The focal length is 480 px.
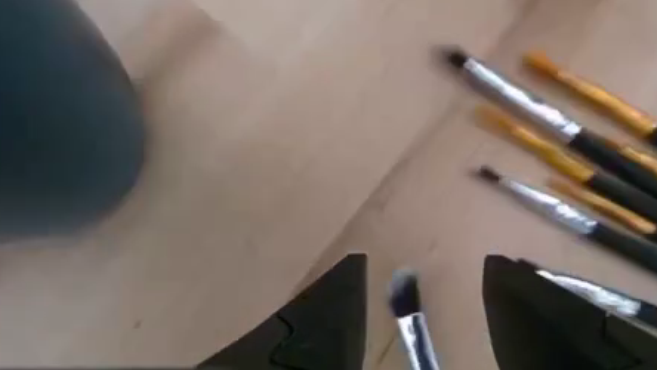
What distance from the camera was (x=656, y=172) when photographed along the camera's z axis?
0.451 feet

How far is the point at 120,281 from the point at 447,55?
12.0 cm

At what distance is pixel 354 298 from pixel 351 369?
0.50 inches

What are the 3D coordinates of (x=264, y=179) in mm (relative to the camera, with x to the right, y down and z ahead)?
(-19, -1, 147)

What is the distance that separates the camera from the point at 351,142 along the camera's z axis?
0.148 m

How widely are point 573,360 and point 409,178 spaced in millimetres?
88

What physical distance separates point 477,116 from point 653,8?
2.84 inches

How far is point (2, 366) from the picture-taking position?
143 millimetres

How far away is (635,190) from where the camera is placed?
0.450 feet

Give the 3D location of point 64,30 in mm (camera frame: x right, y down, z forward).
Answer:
(-54, -32, 106)

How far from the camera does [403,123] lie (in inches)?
5.81

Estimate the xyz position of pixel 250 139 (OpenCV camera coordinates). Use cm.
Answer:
(-2.3, -1.4, 15.0)

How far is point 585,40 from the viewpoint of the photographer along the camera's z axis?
148 mm

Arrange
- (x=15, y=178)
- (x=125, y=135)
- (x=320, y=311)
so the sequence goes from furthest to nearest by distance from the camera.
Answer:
(x=125, y=135) > (x=15, y=178) > (x=320, y=311)

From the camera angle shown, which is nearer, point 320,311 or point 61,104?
point 320,311

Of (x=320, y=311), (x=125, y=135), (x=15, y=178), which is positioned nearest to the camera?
(x=320, y=311)

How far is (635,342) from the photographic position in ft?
0.195

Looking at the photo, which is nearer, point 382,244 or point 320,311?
point 320,311

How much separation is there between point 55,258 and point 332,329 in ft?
0.361

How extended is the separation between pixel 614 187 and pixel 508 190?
1.30 inches

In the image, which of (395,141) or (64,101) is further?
(395,141)

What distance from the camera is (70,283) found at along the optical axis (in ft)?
0.479

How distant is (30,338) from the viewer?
144 millimetres
